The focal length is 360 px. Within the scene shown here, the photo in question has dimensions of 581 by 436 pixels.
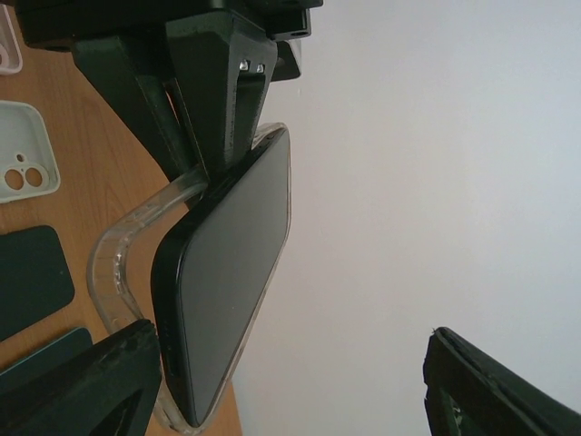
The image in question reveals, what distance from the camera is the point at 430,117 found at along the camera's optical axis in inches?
19.38

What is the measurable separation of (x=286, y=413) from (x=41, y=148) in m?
0.544

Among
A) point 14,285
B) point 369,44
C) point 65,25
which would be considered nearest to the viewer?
point 65,25

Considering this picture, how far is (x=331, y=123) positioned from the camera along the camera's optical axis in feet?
1.713

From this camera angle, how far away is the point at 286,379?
0.599 meters

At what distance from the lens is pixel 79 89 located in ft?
1.186

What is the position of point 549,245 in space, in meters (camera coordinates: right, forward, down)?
(0.357, 0.483, 0.040)

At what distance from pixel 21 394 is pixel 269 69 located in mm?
136

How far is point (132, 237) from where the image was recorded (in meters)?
0.097

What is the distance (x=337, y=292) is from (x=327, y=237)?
88 millimetres

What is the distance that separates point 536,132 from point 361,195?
0.244m

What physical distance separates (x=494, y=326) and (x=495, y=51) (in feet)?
1.257

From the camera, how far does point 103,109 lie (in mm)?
392

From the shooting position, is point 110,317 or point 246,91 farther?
point 246,91

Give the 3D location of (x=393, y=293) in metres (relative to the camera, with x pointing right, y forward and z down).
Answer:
(0.157, 0.539, 0.118)

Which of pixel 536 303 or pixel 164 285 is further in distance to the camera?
pixel 536 303

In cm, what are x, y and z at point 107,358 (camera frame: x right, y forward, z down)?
(-3.5, 6.7, 2.7)

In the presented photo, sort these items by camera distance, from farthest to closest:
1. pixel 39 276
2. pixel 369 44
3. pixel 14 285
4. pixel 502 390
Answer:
pixel 369 44, pixel 39 276, pixel 14 285, pixel 502 390

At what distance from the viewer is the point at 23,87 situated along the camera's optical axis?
0.981ft

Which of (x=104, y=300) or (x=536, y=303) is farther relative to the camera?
(x=536, y=303)

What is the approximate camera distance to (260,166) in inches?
5.72

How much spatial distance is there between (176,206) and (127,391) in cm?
6.2

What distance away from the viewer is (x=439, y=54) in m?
0.479
